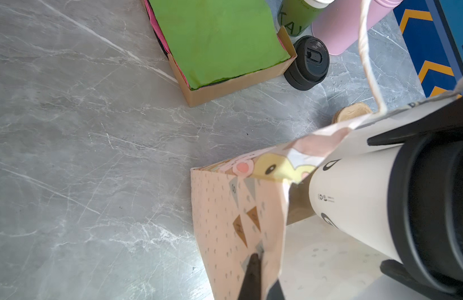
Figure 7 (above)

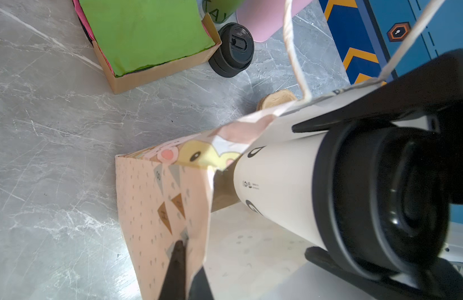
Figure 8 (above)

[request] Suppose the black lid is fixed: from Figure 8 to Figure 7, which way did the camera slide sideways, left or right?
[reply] left
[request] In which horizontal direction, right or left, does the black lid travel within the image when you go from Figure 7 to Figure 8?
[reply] left
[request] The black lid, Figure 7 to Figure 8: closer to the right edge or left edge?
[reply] left edge
